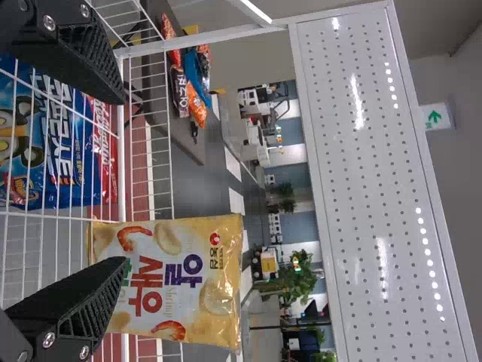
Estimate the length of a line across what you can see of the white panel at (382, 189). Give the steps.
Physical size ≈ 19.2 cm
Edge pixels: (314, 205), (435, 178)
Size in pixels = sqrt((435 - 314)^2 + (205 - 178)^2) = 124 px
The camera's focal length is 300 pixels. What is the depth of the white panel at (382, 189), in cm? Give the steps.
Depth = focal length * physical size / size in pixels = 300 * 19.2 / 124 = 46.5 cm
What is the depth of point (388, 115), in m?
0.48
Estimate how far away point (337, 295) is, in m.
0.45
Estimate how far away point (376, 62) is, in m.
0.50
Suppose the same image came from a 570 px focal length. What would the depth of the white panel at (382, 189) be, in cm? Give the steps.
Depth = focal length * physical size / size in pixels = 570 * 19.2 / 124 = 88.3 cm
